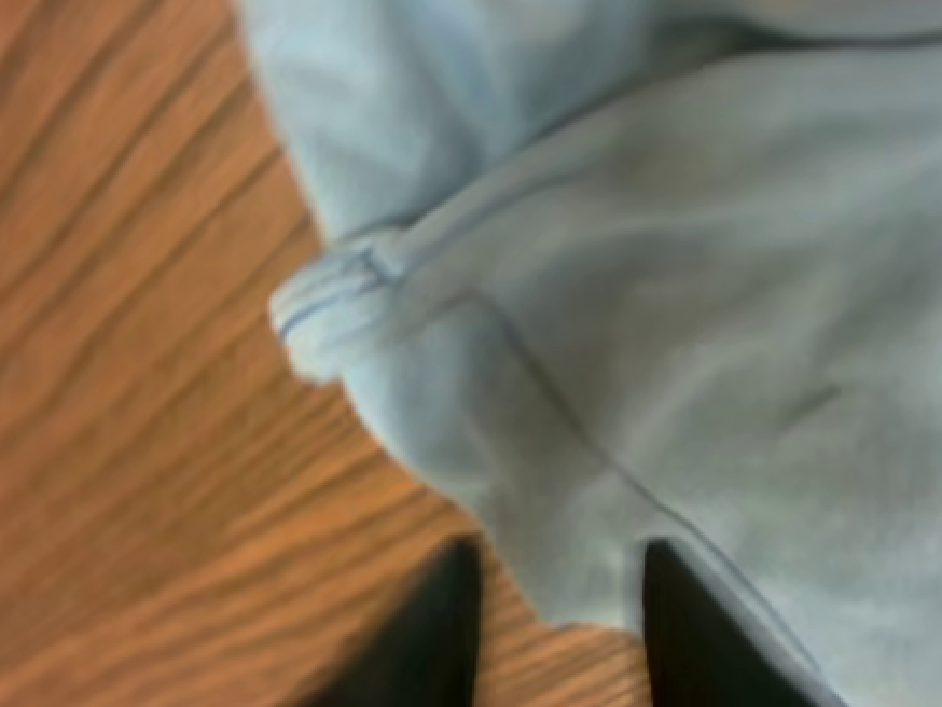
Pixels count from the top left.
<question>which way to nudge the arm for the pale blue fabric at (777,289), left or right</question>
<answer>right</answer>
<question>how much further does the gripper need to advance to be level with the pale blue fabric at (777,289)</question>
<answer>2 cm</answer>
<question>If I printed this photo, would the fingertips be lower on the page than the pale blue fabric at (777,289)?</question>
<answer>yes</answer>
